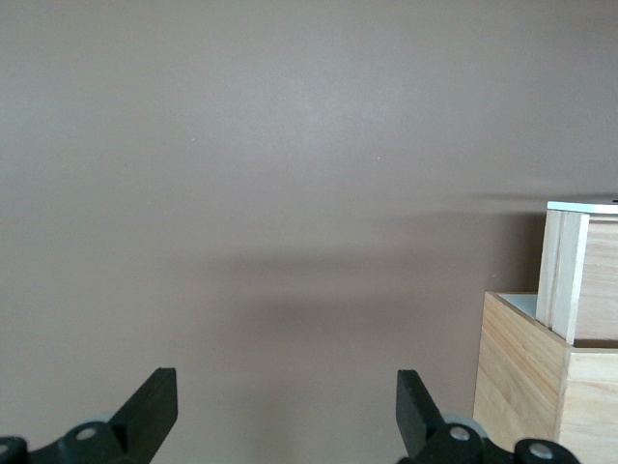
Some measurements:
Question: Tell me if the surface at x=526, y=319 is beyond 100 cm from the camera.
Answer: no

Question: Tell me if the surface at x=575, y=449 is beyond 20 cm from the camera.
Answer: yes

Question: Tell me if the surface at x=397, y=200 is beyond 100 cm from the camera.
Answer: no

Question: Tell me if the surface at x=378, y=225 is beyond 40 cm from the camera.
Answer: yes

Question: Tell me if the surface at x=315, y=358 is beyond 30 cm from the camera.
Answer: yes

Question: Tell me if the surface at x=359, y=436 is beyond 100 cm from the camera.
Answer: no

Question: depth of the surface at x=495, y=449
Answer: About 10.5 cm from the camera.

